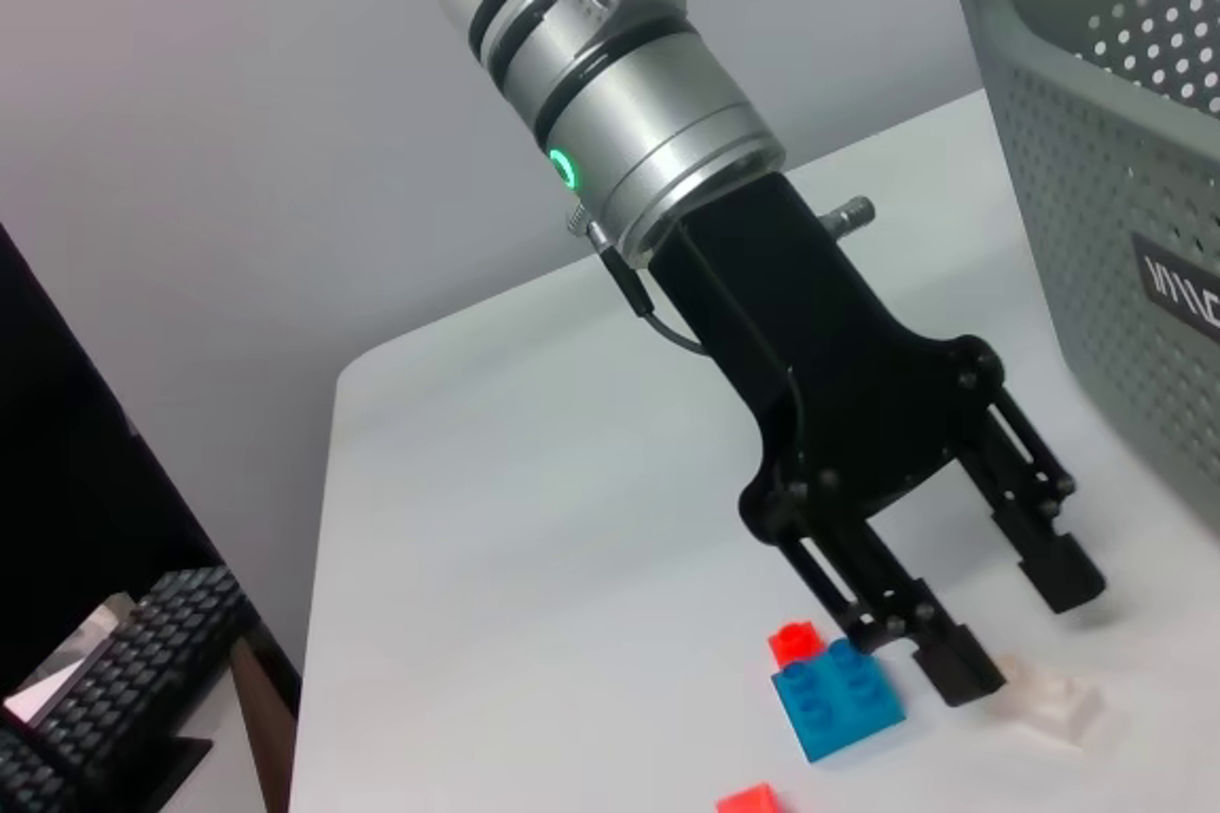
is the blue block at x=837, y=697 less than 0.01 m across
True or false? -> false
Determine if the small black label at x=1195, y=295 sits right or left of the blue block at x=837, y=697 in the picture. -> right
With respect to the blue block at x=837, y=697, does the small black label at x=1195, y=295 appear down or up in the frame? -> up
